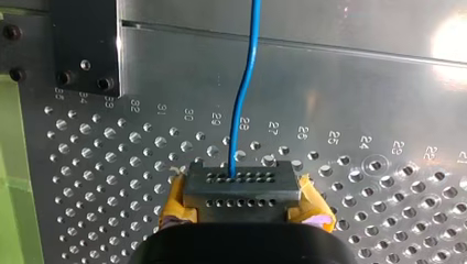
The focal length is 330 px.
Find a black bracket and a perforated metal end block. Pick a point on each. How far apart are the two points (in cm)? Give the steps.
Black bracket: pixel (85, 19), depth ≈ 21.9 cm
Perforated metal end block: pixel (251, 197), depth ≈ 11.7 cm
Offset across the image ≈ 14.4 cm
Depth offset = 21.9 − 11.7 = 10.2 cm
Total distance = √(offset across the image² + depth offset²) = √(14.4² + 10.2²) = 17.6 cm
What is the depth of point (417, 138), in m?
0.209
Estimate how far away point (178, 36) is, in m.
0.214
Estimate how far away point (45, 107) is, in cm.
25.3
